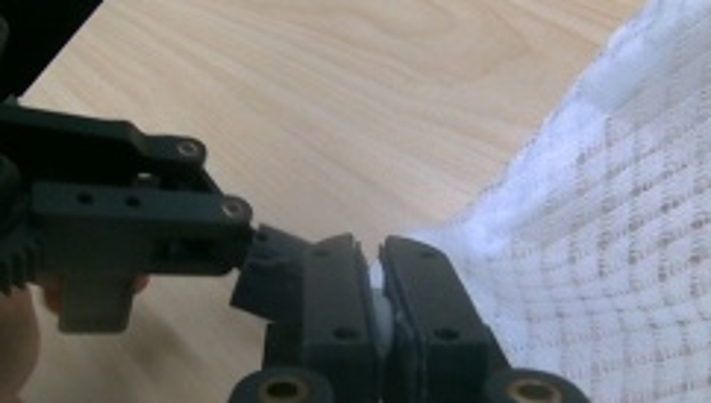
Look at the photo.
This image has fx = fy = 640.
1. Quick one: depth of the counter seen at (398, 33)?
The counter seen at (398, 33) has a depth from the camera of 9.2 inches.
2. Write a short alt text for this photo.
A black robotic gripper pinches a white mesh-like cloth above a light wood-grain surface.
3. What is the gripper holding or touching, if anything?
The white cloth
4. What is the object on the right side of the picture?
It is a piece of white, loosely woven fabric.
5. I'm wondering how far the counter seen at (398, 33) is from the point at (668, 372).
Between the point at (668, 372) and the counter seen at (398, 33), the distance is 5.7 inches.
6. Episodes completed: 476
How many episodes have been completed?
476 episodes
